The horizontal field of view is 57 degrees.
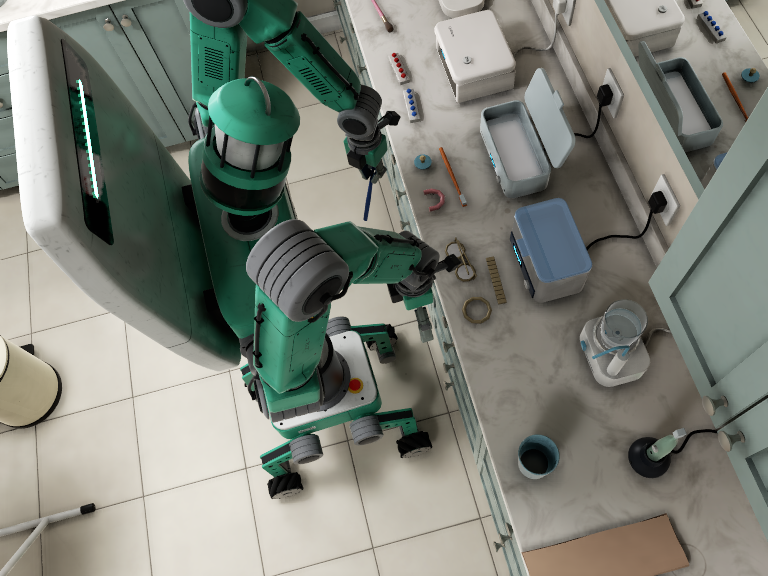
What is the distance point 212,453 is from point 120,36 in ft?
4.630

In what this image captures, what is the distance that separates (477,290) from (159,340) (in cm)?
80.3

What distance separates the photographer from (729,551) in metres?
1.382

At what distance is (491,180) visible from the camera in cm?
176.7

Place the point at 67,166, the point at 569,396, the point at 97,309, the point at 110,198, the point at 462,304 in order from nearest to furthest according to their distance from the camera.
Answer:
1. the point at 67,166
2. the point at 110,198
3. the point at 569,396
4. the point at 462,304
5. the point at 97,309

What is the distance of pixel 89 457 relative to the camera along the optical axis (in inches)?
96.47

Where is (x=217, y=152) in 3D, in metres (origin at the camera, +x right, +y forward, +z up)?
(-0.274, 1.171, 0.223)

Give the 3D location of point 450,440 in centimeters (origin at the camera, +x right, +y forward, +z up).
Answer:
(22.1, 237.1, -50.7)

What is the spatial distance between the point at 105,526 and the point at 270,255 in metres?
1.867

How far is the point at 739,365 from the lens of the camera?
1.012 metres

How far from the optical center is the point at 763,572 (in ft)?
4.468

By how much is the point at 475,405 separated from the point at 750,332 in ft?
2.202

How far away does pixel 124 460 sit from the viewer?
2.436m

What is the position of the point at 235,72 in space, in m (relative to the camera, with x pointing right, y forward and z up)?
(-0.262, 1.256, 0.380)

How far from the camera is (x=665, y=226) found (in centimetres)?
156.8

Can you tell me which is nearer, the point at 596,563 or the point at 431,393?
the point at 596,563

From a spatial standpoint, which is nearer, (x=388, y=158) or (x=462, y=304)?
(x=462, y=304)

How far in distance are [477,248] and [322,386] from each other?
2.132 ft

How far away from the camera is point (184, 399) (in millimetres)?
2507

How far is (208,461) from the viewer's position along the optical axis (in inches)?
94.88

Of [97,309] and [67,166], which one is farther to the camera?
[97,309]

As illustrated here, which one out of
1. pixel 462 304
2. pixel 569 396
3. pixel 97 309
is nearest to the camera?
pixel 569 396

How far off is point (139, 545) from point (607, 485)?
158.2 cm
